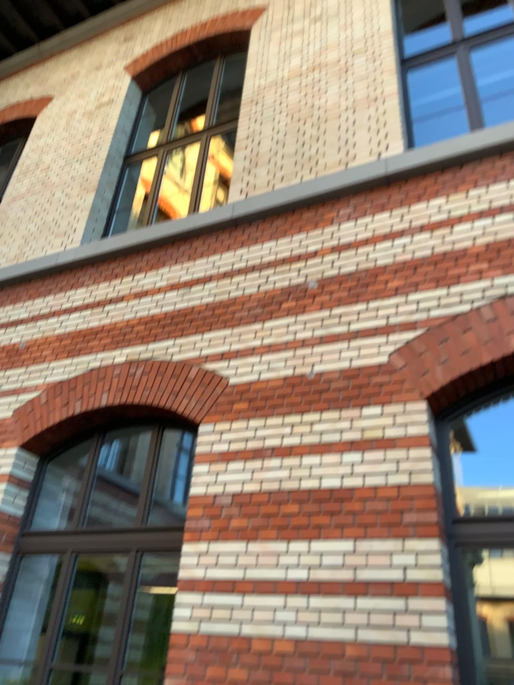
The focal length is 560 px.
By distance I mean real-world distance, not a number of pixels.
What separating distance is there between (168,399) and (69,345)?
1.33 m

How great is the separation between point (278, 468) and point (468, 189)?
2317 millimetres

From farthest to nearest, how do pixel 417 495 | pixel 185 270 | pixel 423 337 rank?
pixel 185 270 → pixel 423 337 → pixel 417 495

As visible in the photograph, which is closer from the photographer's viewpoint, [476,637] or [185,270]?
[476,637]

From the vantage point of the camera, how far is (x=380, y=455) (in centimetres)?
328

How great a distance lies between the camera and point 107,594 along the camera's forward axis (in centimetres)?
389

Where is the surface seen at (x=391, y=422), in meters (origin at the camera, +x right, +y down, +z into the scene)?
(0.80, 0.52, 3.35)

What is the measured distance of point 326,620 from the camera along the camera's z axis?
2.92 metres

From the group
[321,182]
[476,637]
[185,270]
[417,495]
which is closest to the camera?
[476,637]

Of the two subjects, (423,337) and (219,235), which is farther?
(219,235)

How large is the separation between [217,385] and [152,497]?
3.17 feet

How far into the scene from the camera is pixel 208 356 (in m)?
4.20

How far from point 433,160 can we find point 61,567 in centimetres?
400

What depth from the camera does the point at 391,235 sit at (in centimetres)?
405

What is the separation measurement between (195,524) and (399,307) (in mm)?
1911

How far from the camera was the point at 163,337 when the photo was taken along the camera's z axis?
451 centimetres

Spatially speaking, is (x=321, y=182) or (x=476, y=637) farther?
(x=321, y=182)

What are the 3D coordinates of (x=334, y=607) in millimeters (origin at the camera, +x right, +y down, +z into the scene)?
(408, 1412, 2930)

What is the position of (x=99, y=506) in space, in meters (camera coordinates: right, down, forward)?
(-1.20, 1.30, 4.30)

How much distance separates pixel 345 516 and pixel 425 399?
2.70 ft

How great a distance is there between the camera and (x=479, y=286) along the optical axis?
11.6 feet

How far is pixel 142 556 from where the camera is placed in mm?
3850

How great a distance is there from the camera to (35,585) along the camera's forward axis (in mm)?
4176
